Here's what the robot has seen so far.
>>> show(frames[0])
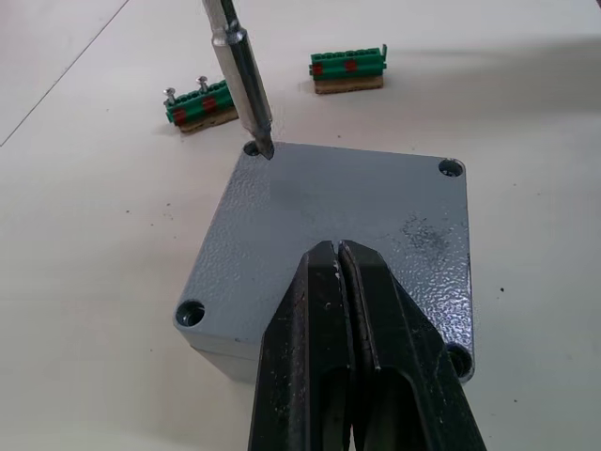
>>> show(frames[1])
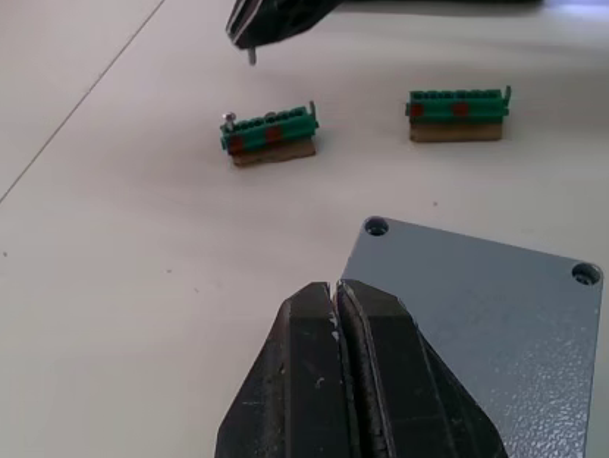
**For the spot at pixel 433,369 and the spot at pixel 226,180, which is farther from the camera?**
spot at pixel 226,180

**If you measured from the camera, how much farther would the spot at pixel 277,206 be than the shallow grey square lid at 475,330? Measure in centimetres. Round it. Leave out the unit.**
11

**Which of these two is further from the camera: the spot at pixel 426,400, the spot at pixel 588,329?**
spot at pixel 588,329

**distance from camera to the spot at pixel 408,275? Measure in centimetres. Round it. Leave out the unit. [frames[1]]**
16

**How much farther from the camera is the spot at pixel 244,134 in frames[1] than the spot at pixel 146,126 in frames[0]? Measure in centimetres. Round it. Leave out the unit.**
5

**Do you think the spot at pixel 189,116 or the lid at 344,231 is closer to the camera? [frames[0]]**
lid at 344,231

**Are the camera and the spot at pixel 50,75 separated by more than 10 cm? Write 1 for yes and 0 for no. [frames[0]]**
1

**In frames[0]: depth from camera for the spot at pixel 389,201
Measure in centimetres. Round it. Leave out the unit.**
11

